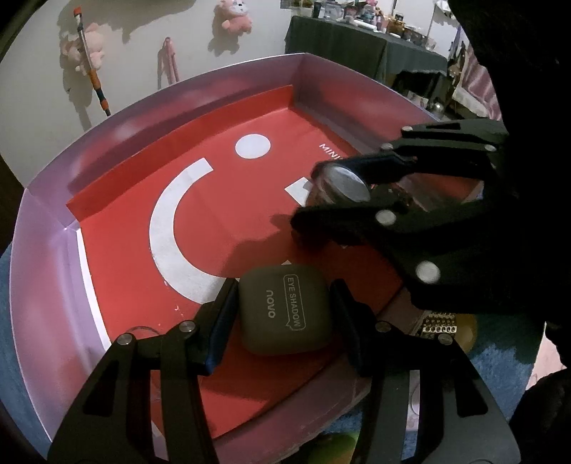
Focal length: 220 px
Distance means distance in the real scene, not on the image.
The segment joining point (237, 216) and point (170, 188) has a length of 66 millimetres.
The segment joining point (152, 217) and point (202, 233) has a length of 46 millimetres.
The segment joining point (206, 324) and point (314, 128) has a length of 199 millimetres.
